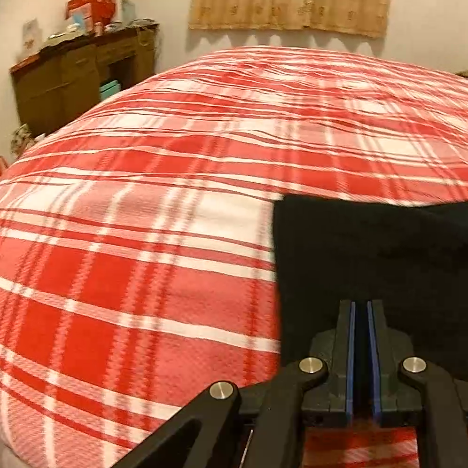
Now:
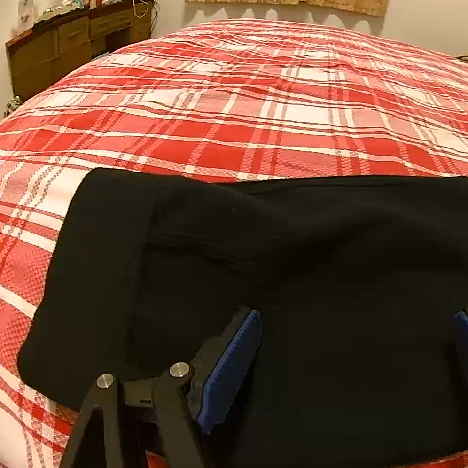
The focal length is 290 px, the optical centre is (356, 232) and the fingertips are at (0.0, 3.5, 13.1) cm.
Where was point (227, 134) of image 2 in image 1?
[351, 165]
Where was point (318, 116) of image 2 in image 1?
[406, 148]
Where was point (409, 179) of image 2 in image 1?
out of view
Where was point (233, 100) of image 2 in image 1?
[329, 132]
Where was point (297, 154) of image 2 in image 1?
[416, 183]
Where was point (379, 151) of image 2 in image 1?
out of view
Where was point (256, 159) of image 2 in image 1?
[392, 187]
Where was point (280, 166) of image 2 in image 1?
[411, 193]
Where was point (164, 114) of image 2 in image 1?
[274, 143]
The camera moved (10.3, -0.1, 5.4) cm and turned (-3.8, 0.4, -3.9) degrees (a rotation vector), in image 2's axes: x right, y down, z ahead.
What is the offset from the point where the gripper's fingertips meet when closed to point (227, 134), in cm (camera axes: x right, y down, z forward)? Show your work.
Same point in image 1: (351, 165)
Lens distortion: too large to triangulate
Depth ≈ 20.8 cm
Right of the camera ≈ -10.4 cm
Down from the camera ≈ -7.9 cm
From the fingertips = (right, down, depth) − fingertips = (-10.4, -7.9, 20.8) − (0.0, 3.5, 13.1) = (-10.4, -11.4, 7.7) cm
If I closed now, would that point be between the fingertips? no
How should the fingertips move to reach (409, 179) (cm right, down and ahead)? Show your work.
Same point in image 1: out of view, so can't triangulate
Depth ≈ 18.0 cm
Right of the camera ≈ 3.4 cm
Down from the camera ≈ -3.4 cm
From the fingertips = (right, down, depth) − fingertips = (3.4, -3.4, 18.0) − (0.0, 3.5, 13.1) = (3.4, -6.9, 4.9) cm
If I closed now, would that point be between the fingertips? no
